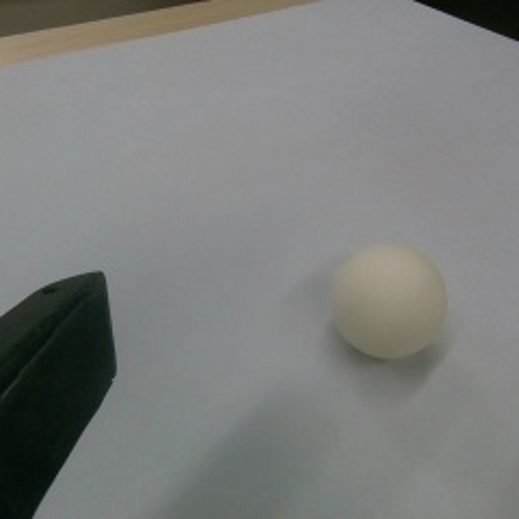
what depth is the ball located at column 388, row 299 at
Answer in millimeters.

148 millimeters

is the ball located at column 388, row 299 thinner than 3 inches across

yep

